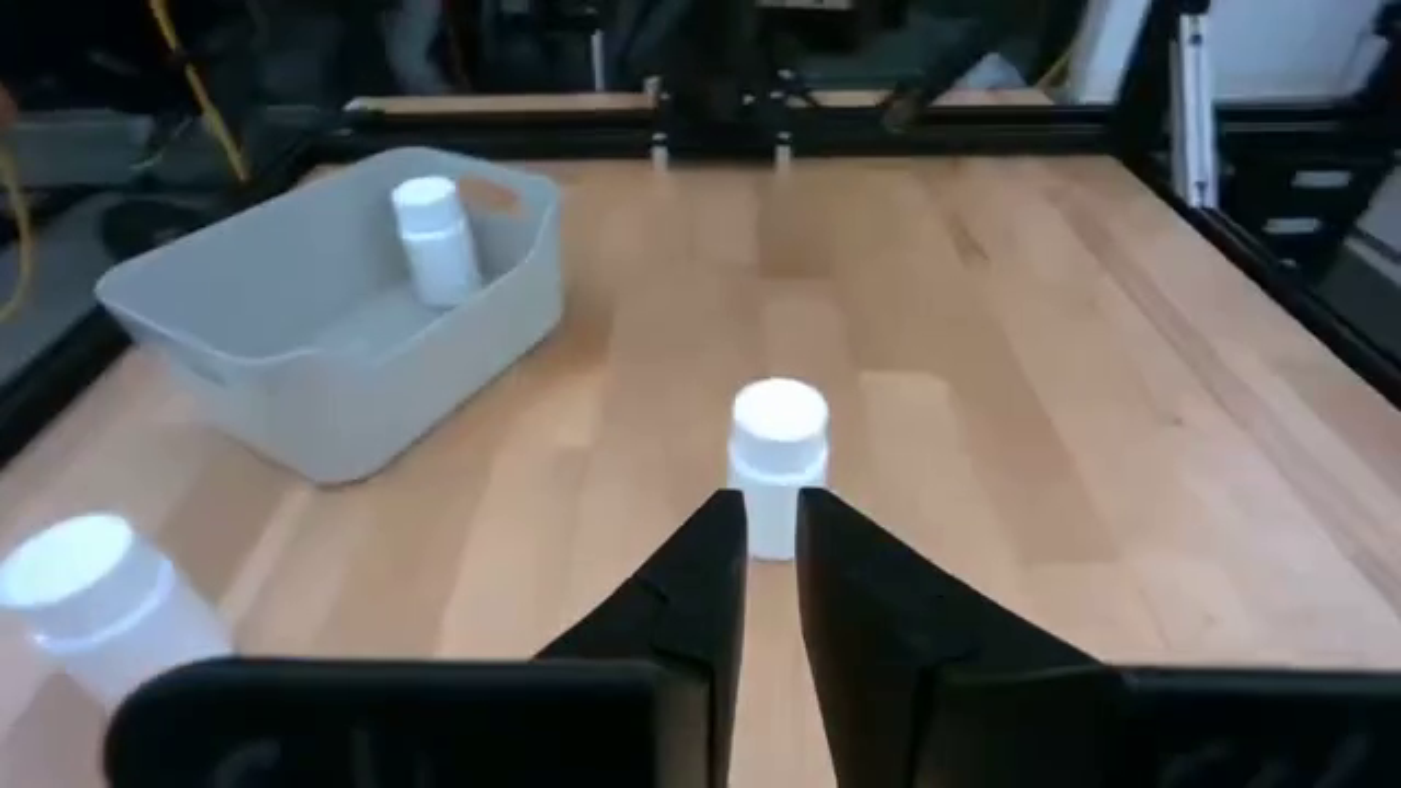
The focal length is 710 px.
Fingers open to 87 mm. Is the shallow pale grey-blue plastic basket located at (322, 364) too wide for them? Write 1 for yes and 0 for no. 1
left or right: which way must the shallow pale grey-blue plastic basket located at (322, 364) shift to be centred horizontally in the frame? right
